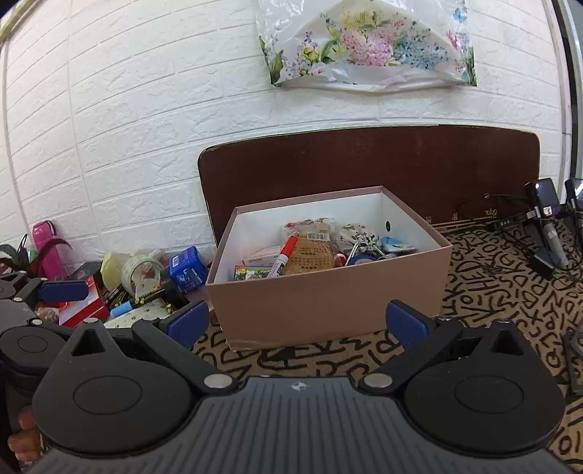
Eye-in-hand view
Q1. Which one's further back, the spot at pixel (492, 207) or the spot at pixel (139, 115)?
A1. spot at pixel (492, 207)

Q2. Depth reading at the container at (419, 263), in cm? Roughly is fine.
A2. 30

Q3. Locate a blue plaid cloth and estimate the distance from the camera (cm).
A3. not in frame

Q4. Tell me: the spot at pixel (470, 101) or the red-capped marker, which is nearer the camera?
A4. red-capped marker

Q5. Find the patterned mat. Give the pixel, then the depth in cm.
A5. (503, 292), 36 cm

